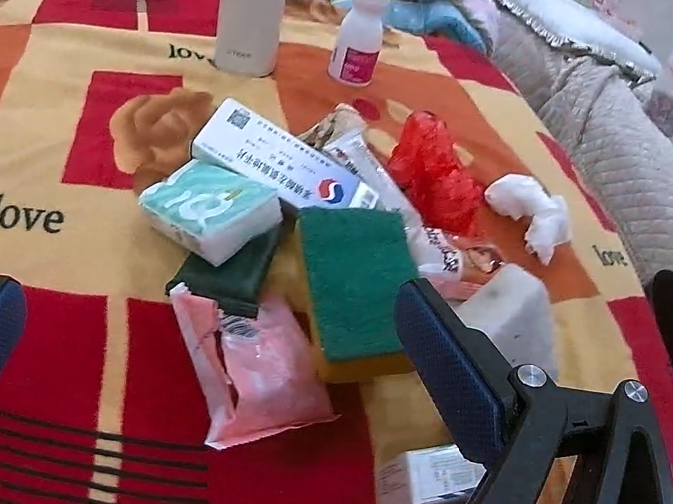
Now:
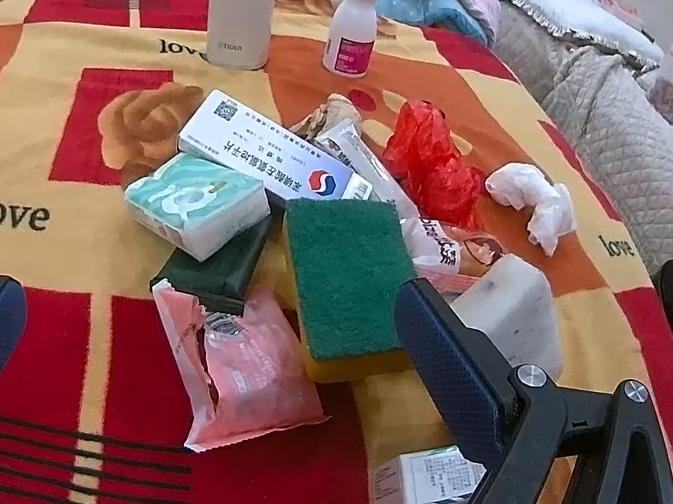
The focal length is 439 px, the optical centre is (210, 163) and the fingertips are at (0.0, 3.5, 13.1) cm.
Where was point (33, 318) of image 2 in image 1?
[39, 319]
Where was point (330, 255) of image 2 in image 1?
[341, 262]
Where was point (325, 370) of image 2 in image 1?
[337, 371]
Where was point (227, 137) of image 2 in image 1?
[240, 145]
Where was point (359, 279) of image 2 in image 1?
[368, 284]
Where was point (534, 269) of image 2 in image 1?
[533, 277]
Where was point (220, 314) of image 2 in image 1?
[234, 317]
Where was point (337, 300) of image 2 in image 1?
[349, 304]
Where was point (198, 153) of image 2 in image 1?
[212, 160]
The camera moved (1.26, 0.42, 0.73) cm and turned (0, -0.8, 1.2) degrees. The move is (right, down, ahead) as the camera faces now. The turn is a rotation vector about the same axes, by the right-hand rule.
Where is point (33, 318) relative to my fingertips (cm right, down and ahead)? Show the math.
In image 1: (39, 319)
Lens distortion: too large to triangulate
Estimated depth ≈ 21.3 cm
Right of the camera ≈ -9.6 cm
Down from the camera ≈ 8.4 cm
From the fingertips = (right, down, depth) - fingertips = (-9.6, 8.4, 21.3) - (0.0, 3.5, 13.1) = (-9.6, 4.9, 8.2) cm
Between the fingers? no
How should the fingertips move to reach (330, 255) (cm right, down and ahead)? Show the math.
In image 1: (341, 262)
Lens distortion: too large to triangulate
Estimated depth ≈ 20.8 cm
Right of the camera ≈ 5.9 cm
Down from the camera ≈ 4.6 cm
From the fingertips = (right, down, depth) - fingertips = (5.9, 4.6, 20.8) - (0.0, 3.5, 13.1) = (5.9, 1.1, 7.7) cm
Between the fingers? no
